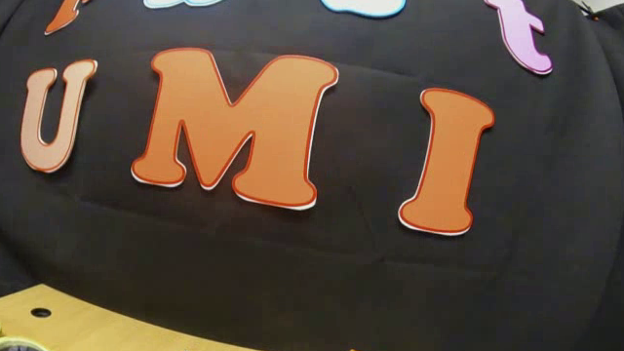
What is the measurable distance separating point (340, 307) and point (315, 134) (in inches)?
14.62

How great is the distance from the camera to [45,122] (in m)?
0.562

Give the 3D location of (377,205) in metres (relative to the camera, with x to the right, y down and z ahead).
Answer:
(0.119, 0.056, 0.569)

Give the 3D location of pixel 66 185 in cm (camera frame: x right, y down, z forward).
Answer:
(-53.6, -0.5, 56.6)

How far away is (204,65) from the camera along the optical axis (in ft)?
1.855

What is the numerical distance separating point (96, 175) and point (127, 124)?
0.466 ft

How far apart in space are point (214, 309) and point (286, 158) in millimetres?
367

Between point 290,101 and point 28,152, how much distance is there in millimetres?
630

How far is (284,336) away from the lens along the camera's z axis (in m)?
0.573

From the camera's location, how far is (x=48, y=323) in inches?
17.11

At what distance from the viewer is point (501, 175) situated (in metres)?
0.573

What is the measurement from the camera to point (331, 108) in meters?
0.566

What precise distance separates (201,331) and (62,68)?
0.790 meters

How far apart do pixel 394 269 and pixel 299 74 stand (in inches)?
17.33

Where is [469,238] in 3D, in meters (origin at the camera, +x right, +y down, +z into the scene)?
(0.316, 0.122, 0.573)

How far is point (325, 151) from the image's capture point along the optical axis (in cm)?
56.6

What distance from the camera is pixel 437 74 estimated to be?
1.870 feet

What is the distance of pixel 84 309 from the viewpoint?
551mm
